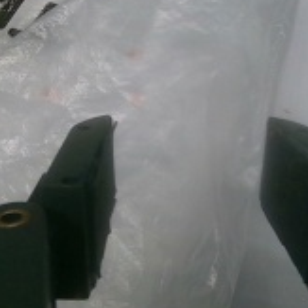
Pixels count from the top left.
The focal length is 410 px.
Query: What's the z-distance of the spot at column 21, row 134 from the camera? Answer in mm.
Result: 149 mm.
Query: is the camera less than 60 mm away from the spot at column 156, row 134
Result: No.
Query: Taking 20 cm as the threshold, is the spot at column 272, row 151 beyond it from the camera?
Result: No.
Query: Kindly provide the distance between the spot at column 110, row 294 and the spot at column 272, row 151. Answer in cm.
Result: 6.5 cm.
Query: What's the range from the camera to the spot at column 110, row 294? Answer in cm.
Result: 12.2 cm.
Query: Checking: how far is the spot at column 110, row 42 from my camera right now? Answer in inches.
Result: 6.8 in.
